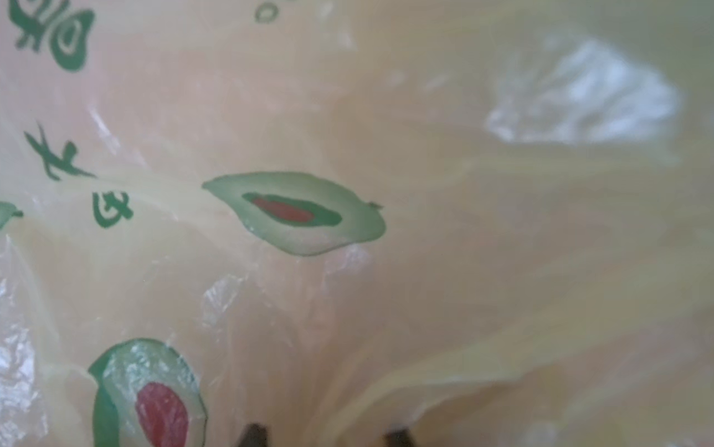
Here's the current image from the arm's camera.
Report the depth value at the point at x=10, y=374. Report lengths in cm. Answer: Looks like 11.8 cm.
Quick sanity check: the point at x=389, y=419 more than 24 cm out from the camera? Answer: Nope.
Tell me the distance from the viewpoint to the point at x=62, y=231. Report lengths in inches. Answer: Around 4.5 in.
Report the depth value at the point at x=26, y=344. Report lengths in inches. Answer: The depth is 4.7 in.
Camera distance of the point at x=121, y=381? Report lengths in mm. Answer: Close to 128 mm.
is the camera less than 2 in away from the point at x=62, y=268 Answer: Nope.
